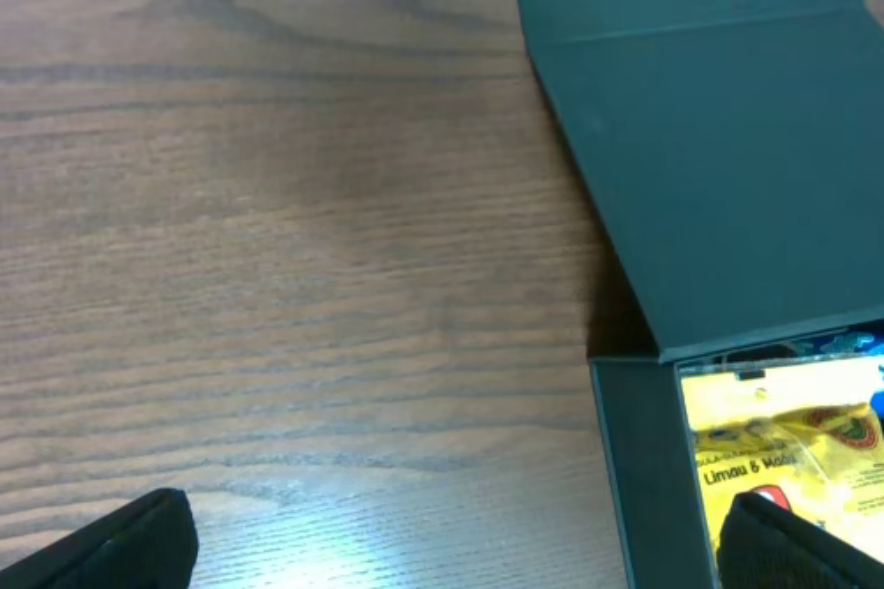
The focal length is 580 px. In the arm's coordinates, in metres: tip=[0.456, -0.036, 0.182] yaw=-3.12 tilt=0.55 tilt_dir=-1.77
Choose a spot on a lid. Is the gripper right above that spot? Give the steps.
Lid: pixel (798, 184)
Where the gripper would land: (398, 416)
Error right in the image ~ 0.173 m
Error up in the image ~ 0.107 m
Image right, in the arm's axes = (cos(yaw), sin(yaw)) = (cos(-3.12), sin(-3.12)) = (-1.000, -0.022)
Image up, in the arm's axes = (-sin(yaw), cos(yaw)) = (0.022, -1.000)
Move = error right * image right + error up * image up = 0.173 * (-1.000, -0.022) + 0.107 * (0.022, -1.000) = (-0.171, -0.111) m
New position = tip + move = (0.456, -0.036) + (-0.171, -0.111) = (0.285, -0.147) m
Distance to move = sqrt((-0.171)**2 + (-0.111)**2) = 0.204 m
Lined up (within 0.02 m)? 0.204 >= 0.02, so no
